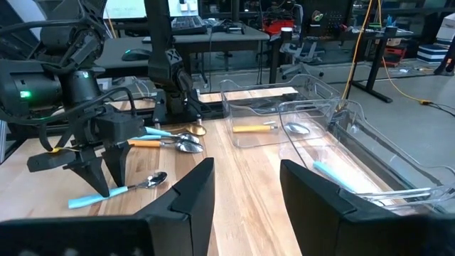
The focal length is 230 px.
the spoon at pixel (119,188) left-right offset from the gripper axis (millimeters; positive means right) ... -206
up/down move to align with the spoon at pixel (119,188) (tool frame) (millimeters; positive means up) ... -184
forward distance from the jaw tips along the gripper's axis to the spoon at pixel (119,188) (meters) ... 0.238
